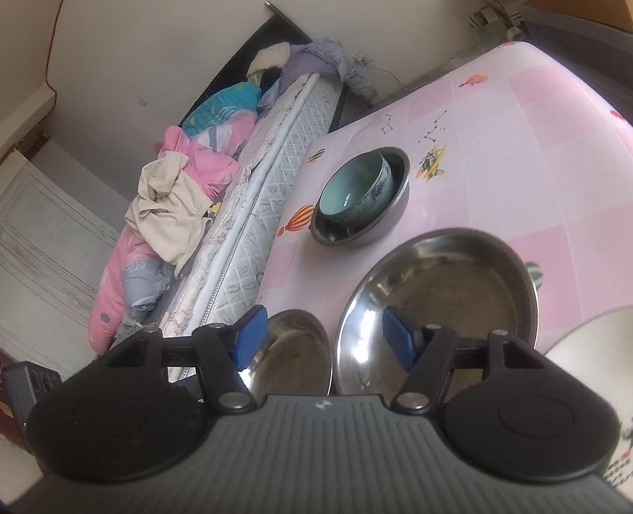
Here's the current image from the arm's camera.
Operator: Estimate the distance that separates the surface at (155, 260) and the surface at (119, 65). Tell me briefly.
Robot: Somewhere around 2071 millimetres.
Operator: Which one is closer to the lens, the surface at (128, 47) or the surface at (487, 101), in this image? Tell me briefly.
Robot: The surface at (487, 101) is closer to the camera.
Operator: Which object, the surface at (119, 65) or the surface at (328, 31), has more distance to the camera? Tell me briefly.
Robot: I think the surface at (119, 65).
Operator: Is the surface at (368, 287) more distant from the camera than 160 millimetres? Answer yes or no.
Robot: Yes.
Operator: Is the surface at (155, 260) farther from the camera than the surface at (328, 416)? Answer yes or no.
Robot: Yes.
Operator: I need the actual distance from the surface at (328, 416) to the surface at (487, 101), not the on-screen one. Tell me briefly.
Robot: Estimated: 490 millimetres.
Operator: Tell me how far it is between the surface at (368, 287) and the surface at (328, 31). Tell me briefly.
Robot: Approximately 1807 millimetres.
